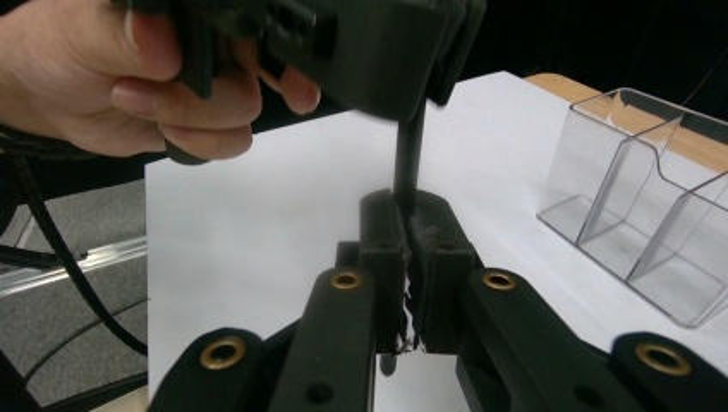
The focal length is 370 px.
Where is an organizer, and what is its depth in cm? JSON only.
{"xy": [636, 199], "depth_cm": 23.2}
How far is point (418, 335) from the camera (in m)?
0.085
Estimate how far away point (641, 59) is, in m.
1.178
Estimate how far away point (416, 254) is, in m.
0.085
